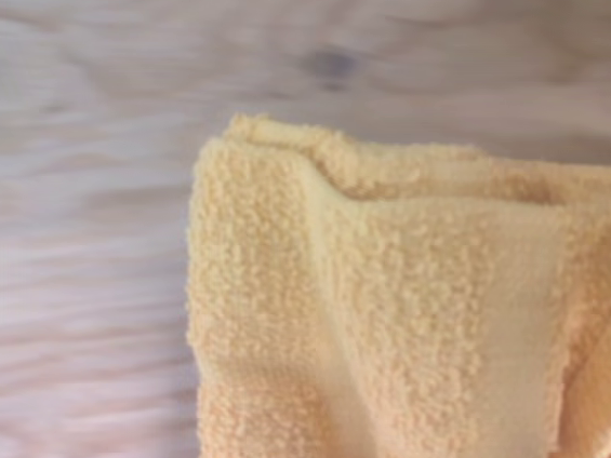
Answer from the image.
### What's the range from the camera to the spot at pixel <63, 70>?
0.17 m

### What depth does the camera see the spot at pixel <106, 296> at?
0.17 m

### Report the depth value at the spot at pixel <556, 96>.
0.17 m

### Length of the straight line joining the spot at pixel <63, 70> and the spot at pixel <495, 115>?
0.11 m

